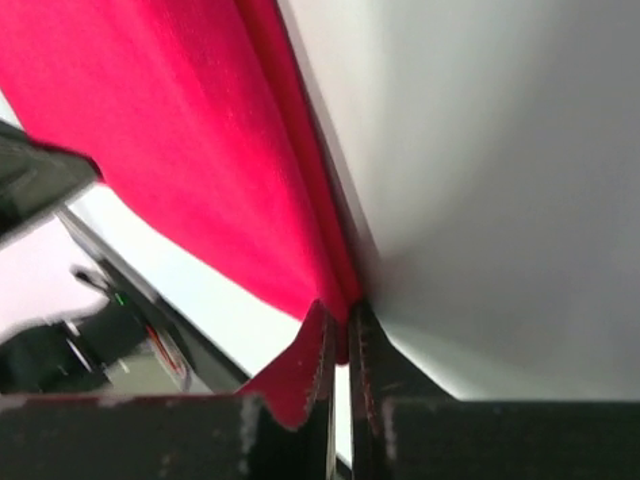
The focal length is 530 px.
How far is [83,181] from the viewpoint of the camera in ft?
1.060

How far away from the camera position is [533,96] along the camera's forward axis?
0.078 metres

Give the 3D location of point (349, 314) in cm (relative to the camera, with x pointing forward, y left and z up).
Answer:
(15.0, -0.8, -2.1)

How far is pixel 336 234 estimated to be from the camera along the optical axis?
145mm

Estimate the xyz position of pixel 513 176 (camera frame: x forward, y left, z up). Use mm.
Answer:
(89, -34, 11)

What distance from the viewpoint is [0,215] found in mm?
306

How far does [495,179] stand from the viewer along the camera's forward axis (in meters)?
0.093

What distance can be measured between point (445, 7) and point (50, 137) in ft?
1.020

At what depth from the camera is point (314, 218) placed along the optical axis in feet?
0.468

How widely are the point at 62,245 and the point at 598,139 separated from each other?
859 millimetres

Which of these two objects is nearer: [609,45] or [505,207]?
[609,45]

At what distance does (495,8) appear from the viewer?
0.245 feet

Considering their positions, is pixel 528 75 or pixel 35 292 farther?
pixel 35 292

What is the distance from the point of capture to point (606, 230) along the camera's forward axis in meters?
0.081

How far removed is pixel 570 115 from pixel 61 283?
88.4 cm

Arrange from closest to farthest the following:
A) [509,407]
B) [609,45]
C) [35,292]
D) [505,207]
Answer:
[509,407] → [609,45] → [505,207] → [35,292]
